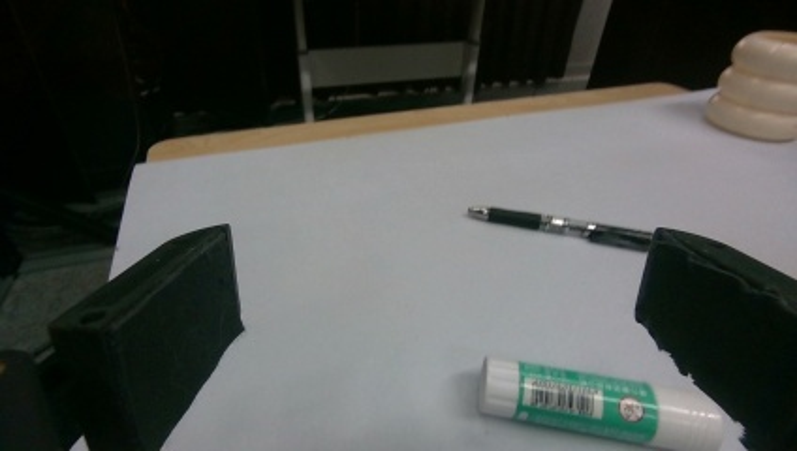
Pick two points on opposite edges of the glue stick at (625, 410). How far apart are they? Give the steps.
Actual size ≈ 9.9 cm
Edge pixels: (479, 381), (721, 429)
Apparent size = √((721 - 479)² + (429 - 381)²) = 247 px
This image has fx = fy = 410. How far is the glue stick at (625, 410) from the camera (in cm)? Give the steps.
Distance from the camera = focal length · actual size / apparent size = 410 · 9.9 / 247 = 16.4 cm
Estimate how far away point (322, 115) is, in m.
2.01
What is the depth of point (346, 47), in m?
1.71
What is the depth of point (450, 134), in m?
0.45
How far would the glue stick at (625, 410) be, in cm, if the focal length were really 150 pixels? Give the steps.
Distance from the camera = focal length · actual size / apparent size = 150 · 9.9 / 247 = 6.0 cm
